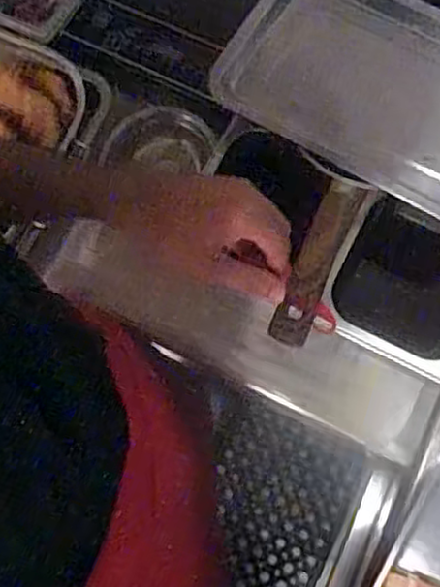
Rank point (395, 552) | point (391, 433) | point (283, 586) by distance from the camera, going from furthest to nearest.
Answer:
point (283, 586)
point (391, 433)
point (395, 552)

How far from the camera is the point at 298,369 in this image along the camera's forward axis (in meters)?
0.746

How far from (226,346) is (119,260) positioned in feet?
0.505

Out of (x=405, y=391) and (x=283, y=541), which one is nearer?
(x=405, y=391)

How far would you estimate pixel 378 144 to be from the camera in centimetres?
68.4

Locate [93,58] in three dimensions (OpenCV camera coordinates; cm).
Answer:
(-15.0, -28.0, 81.4)

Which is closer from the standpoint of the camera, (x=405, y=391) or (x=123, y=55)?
(x=405, y=391)

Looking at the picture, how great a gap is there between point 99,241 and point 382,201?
1.046ft

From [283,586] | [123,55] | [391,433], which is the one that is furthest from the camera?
[283,586]

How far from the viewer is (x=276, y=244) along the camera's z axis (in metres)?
0.547

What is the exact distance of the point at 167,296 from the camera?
0.776 metres

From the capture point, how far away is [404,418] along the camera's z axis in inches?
28.33

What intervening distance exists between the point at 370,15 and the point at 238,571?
708mm

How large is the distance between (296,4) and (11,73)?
0.345m

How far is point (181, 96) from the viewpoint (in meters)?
0.789

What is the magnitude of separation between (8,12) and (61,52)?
9.8 cm

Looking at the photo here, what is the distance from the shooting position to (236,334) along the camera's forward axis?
2.488 ft

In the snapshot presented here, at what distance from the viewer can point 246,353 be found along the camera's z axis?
0.753 meters

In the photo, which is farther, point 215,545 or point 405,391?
point 215,545

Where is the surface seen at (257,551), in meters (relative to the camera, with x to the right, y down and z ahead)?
(0.051, 0.335, 0.941)

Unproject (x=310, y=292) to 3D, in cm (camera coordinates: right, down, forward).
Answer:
(8.5, -0.2, 64.2)

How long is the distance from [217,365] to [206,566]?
1.003 ft

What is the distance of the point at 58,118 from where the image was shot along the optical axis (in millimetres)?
805
